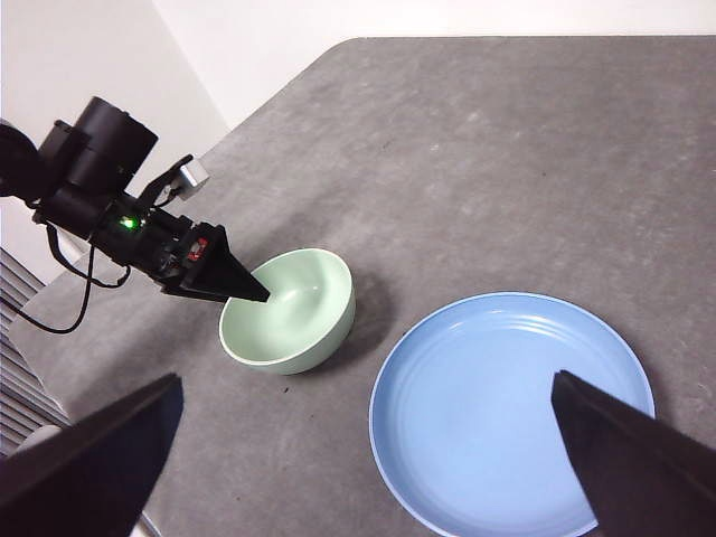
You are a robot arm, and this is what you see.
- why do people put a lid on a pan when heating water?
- A lid traps heat and steam, so the water boils faster.
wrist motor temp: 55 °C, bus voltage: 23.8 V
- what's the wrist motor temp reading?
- The wrist motor temperature is 55 °C.
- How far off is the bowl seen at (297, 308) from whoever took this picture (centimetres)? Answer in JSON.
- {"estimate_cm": 52.7}
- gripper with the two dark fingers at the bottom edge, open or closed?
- Open
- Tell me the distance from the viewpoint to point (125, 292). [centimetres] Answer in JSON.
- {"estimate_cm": 66.5}
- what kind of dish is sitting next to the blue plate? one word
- Bowl
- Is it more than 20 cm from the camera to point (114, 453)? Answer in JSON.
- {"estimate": false}
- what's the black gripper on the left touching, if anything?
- Rim of the green bowl
